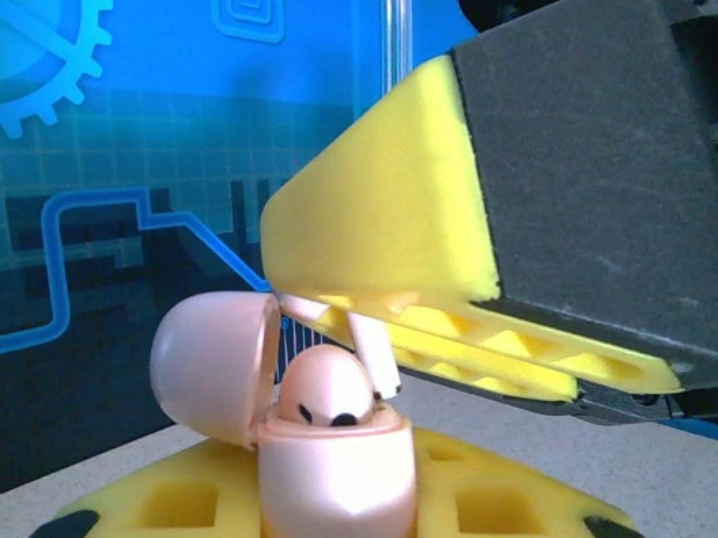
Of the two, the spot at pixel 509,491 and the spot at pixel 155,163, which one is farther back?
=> I think the spot at pixel 155,163.
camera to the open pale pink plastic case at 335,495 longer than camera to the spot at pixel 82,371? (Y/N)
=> N
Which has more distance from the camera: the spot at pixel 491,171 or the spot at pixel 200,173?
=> The spot at pixel 200,173, it's more distant.
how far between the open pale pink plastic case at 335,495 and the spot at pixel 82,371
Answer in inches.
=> Estimated: 23.3 in.
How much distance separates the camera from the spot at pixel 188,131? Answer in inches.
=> Estimated at 24.8 in.
